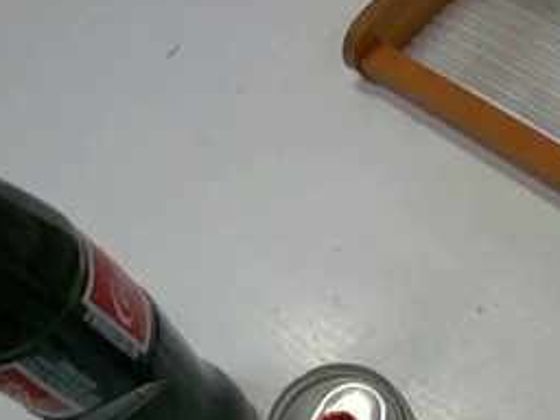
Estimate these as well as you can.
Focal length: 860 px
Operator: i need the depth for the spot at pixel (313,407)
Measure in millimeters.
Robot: Approx. 297 mm
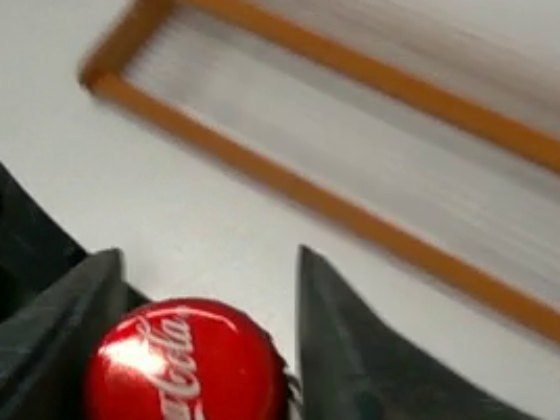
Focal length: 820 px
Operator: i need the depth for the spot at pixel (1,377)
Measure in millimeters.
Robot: Approx. 87 mm
